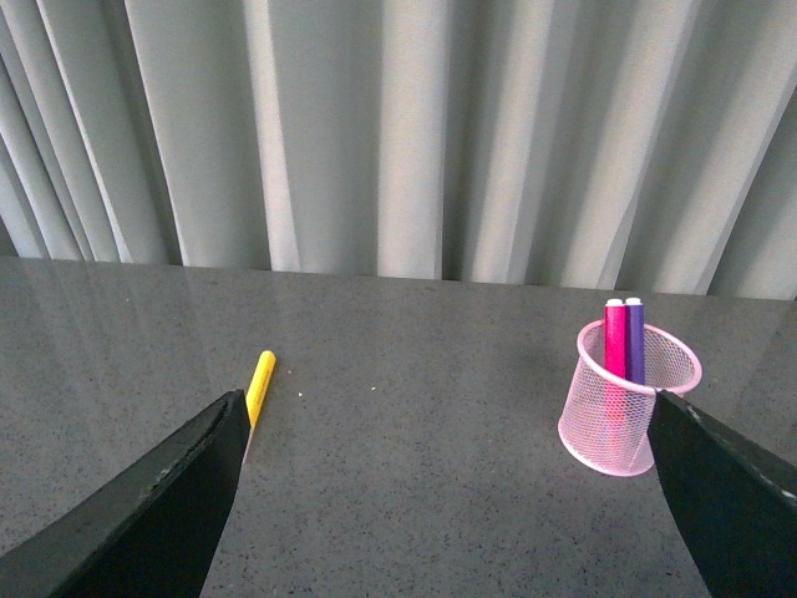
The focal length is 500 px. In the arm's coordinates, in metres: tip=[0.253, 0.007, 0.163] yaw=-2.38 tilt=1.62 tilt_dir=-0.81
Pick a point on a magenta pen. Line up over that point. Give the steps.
Magenta pen: at (613, 338)
Spot straight below the gripper: below the picture
Error right in the picture: about 0.160 m
Error up in the picture: about 0.248 m
Picture right, in the arm's axes = (cos(yaw), sin(yaw)) = (cos(-2.38), sin(-2.38)) = (-0.724, -0.690)
Picture up, in the arm's axes = (-sin(yaw), cos(yaw)) = (0.690, -0.724)
Move = error right * picture right + error up * picture up = 0.160 * (-0.724, -0.690) + 0.248 * (0.690, -0.724) = (0.055, -0.290) m
Target = tip + move = (0.253, 0.007) + (0.055, -0.290) = (0.308, -0.283) m
Length of the move = sqrt(0.055^2 + (-0.290)^2) = 0.295 m
Already lined up (within 0.02 m)? 0.295 >= 0.02, so no
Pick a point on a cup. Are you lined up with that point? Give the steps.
Cup: at (619, 417)
Spot straight below the gripper: below the picture
Error right in the picture: about 0.161 m
Error up in the picture: about 0.210 m
Picture right, in the arm's axes = (cos(yaw), sin(yaw)) = (cos(-2.38), sin(-2.38)) = (-0.724, -0.690)
Picture up, in the arm's axes = (-sin(yaw), cos(yaw)) = (0.690, -0.724)
Move = error right * picture right + error up * picture up = 0.161 * (-0.724, -0.690) + 0.210 * (0.690, -0.724) = (0.028, -0.263) m
Target = tip + move = (0.253, 0.007) + (0.028, -0.263) = (0.281, -0.256) m
Length of the move = sqrt(0.028^2 + (-0.263)^2) = 0.264 m
Lined up (within 0.02 m)? 0.264 >= 0.02, so no
